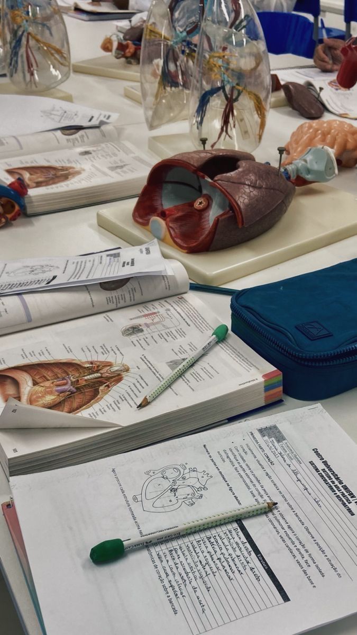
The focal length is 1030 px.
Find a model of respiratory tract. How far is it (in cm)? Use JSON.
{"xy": [222, 197], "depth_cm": 169.3}
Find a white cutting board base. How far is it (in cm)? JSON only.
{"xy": [108, 67], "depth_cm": 252.1}
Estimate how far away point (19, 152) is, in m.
2.02
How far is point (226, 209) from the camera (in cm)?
168.3
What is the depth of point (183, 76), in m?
2.06
